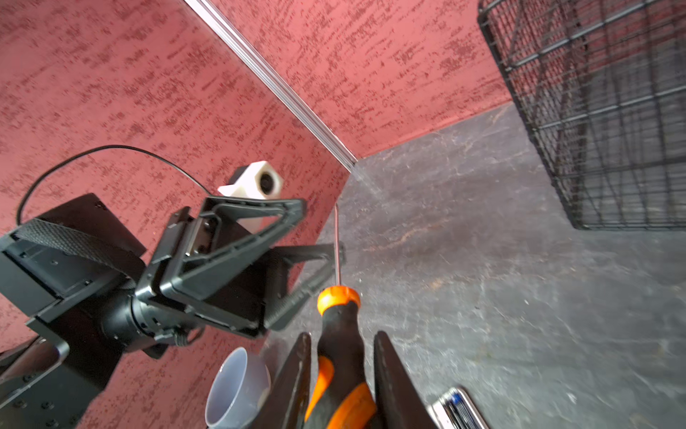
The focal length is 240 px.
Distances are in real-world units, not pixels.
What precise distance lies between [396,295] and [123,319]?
0.33 metres

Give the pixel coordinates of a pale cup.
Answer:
(238, 386)

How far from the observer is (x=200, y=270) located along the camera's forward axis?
13.2 cm

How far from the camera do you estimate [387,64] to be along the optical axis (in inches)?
20.83

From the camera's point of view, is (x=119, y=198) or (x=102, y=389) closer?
(x=102, y=389)

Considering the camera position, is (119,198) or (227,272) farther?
(119,198)

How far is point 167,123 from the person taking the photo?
1.820 feet

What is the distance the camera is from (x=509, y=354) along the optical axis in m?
0.25

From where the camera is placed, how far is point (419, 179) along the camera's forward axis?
509 millimetres

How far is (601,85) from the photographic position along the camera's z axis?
1.099 feet

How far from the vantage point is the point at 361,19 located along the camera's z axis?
481 mm

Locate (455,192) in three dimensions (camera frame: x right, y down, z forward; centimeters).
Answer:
(20.3, -2.6, 42.0)

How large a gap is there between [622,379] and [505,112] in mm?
396

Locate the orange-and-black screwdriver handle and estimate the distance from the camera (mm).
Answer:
(339, 334), 86 mm

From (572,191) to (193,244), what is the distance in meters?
0.40

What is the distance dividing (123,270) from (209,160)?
1.551 feet

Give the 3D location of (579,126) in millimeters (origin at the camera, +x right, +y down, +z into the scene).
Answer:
(324, -104, 324)

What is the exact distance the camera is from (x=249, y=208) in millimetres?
157

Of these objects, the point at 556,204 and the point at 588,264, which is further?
the point at 556,204
